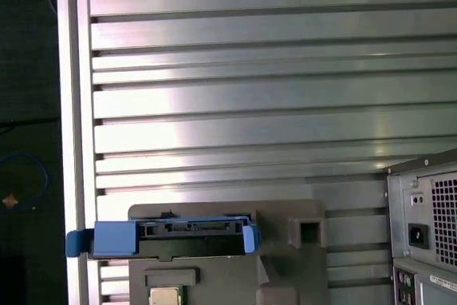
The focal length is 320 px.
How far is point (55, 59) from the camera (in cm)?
117.3
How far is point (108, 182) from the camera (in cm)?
35.4
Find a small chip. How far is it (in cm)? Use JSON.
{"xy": [163, 302], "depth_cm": 32.9}
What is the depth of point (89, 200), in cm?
35.2
